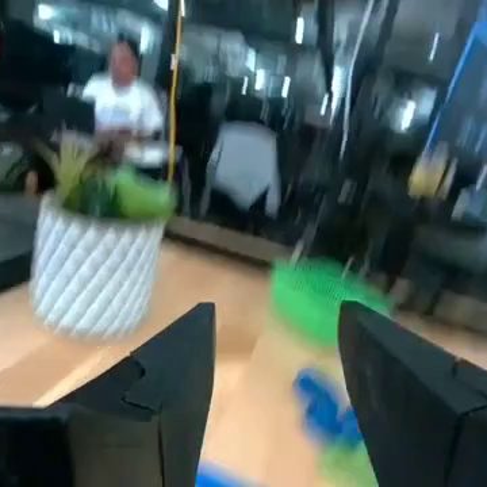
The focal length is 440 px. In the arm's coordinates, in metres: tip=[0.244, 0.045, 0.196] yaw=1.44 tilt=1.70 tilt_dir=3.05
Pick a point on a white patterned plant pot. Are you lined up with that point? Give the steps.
White patterned plant pot: at (96, 254)
Spot straight below the gripper: below the image
Gap right in the image ≈ -0.121 m
Gap up in the image ≈ 0.313 m
Image right, in the arm's axes = (cos(yaw), sin(yaw)) = (cos(1.44), sin(1.44)) = (0.130, 0.991)
Image up, in the arm's axes = (-sin(yaw), cos(yaw)) = (-0.991, 0.130)
Move = gap right × image right + gap up × image up = -0.121 × (0.130, 0.991) + 0.313 × (-0.991, 0.130) = (-0.326, -0.079) m
New position = tip + move = (0.244, 0.045) + (-0.326, -0.079) = (-0.082, -0.034) m
Distance to move = √((-0.326)² + (-0.079)²) = 0.335 m
Lined up (within 0.02 m)? 0.335 ≥ 0.02, so no
